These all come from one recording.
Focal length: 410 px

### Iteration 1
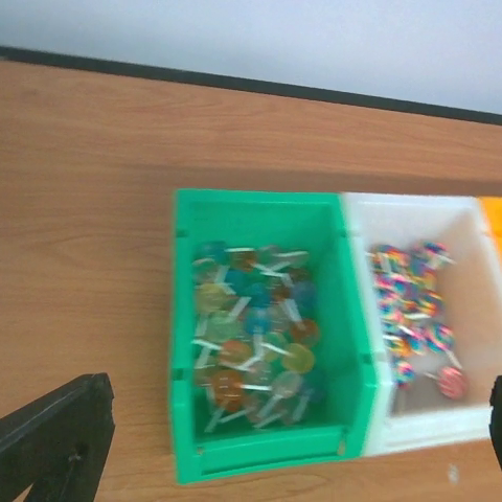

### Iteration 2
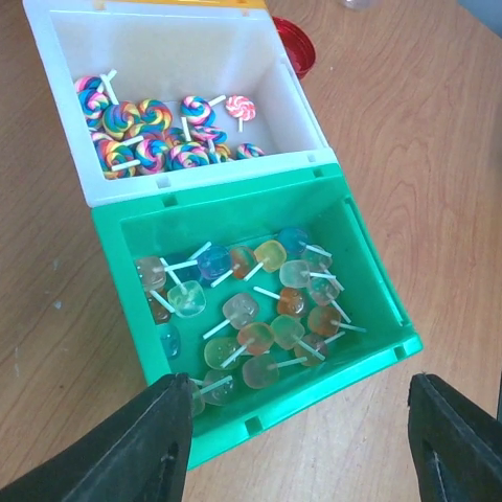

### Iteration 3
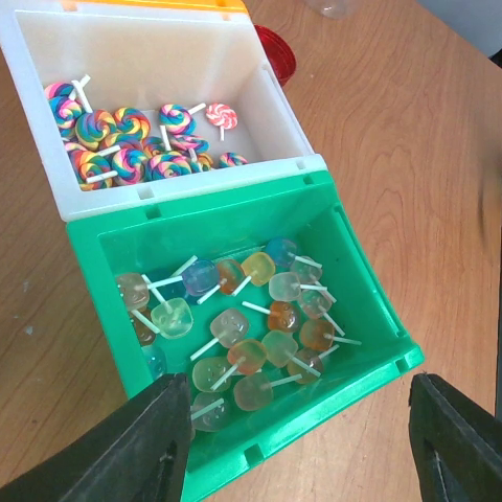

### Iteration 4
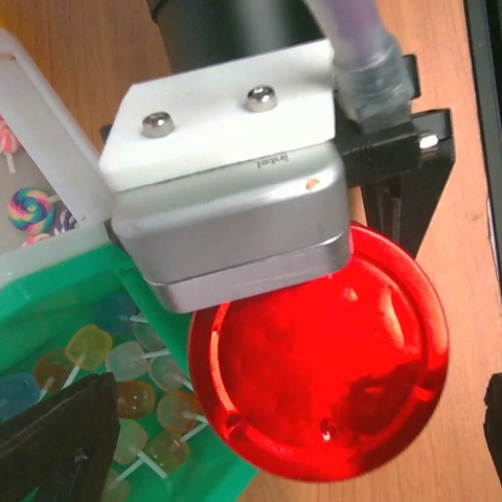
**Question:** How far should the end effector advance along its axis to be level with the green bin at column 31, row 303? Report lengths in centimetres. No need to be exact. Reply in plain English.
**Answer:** Looking down the gripper's axis, the fingertips are behind the green bin at column 31, row 303 by 6 cm.

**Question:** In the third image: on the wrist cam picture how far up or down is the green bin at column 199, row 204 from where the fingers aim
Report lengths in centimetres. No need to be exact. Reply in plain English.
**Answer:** To line the gripper up with the green bin at column 199, row 204 in its own frame, it must move 1 cm up.

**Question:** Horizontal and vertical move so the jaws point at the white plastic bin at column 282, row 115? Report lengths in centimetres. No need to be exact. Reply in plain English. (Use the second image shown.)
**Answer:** In its own frame, the gripper should go toward the white plastic bin at column 282, row 115 by 2 cm to the left and 3 cm up.

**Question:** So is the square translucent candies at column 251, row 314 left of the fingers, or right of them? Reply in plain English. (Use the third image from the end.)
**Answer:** The side of the gripper that the square translucent candies at column 251, row 314 is on is the left.

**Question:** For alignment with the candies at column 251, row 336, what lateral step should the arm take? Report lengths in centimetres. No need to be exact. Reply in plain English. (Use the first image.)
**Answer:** For the fingers to line up with the candies at column 251, row 336, the hand should shift 4 cm to the left.

